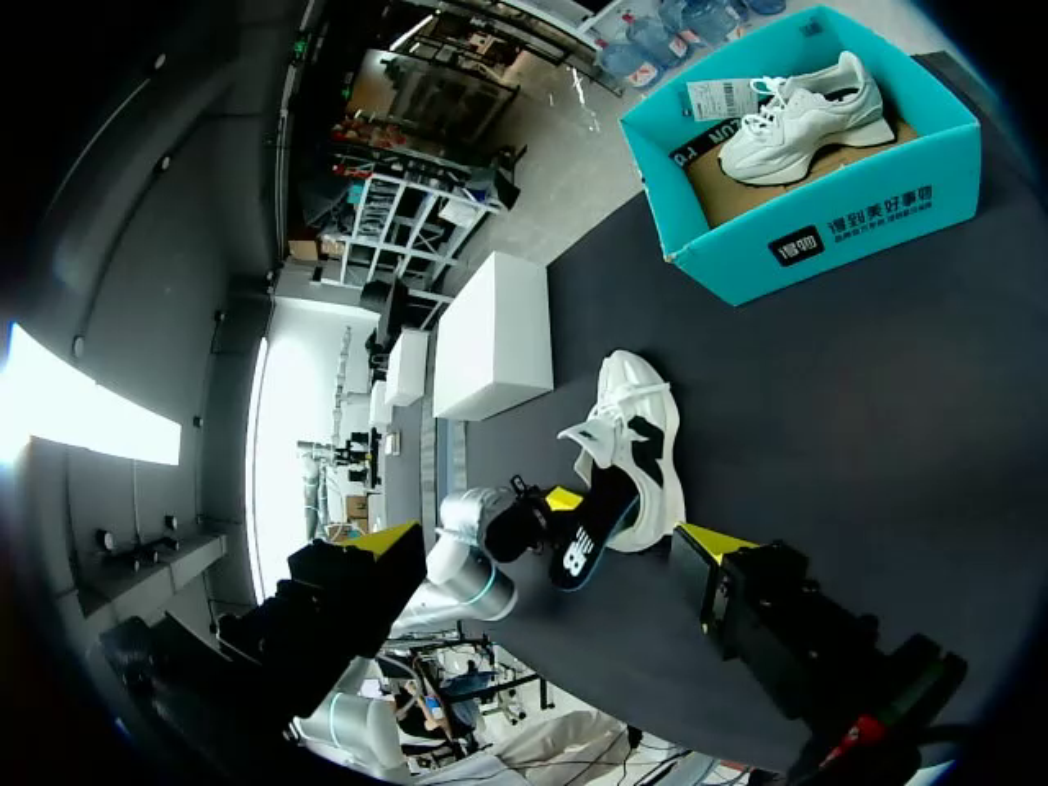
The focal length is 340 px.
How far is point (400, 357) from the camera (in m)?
1.62
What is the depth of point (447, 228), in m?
3.78
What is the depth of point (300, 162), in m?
2.11
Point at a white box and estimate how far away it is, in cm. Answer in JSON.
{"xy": [493, 336], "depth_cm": 64.2}
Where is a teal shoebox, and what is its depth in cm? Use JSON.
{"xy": [765, 257], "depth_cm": 28.3}
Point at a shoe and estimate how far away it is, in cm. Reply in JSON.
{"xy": [627, 433], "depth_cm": 42.9}
